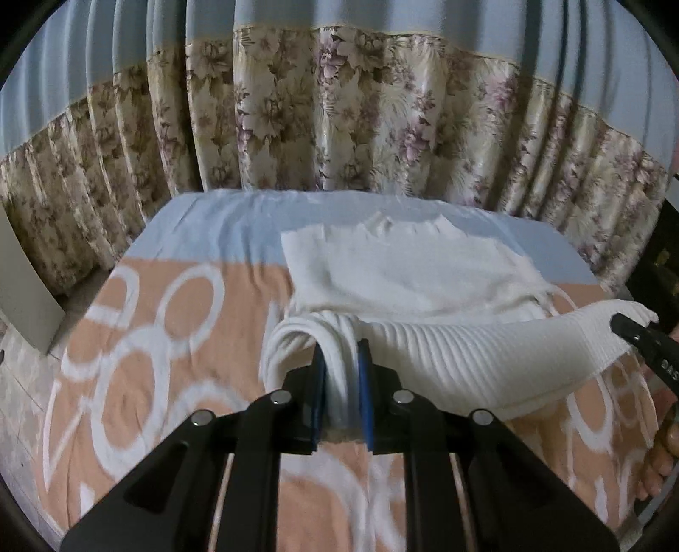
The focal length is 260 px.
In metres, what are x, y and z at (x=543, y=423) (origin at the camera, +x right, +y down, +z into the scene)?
(0.238, 0.169, 0.200)

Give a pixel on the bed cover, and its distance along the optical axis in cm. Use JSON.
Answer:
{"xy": [178, 340], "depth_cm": 26.8}

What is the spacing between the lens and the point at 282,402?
7.3 cm

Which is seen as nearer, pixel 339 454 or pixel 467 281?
pixel 339 454

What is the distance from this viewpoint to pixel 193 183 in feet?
2.23

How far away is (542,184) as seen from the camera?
58.2 centimetres

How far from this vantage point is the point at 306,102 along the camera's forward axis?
23.93 inches

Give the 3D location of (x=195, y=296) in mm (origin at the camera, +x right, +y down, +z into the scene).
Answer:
(-198, 24, 318)

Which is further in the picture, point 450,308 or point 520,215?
point 520,215

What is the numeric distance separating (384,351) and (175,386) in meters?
0.24

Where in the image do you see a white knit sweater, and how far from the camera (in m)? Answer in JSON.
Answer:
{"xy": [415, 275], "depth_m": 0.367}

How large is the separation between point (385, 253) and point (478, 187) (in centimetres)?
45.5

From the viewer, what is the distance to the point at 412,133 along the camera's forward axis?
553mm

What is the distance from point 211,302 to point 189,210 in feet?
0.86

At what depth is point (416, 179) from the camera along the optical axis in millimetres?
637

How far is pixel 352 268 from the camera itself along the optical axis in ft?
1.21

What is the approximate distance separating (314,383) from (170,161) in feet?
2.60

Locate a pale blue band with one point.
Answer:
[220,224]

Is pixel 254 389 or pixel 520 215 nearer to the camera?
pixel 254 389

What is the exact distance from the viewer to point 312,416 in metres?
0.07

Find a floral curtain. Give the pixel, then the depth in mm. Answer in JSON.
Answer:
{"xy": [339, 126], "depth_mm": 598}
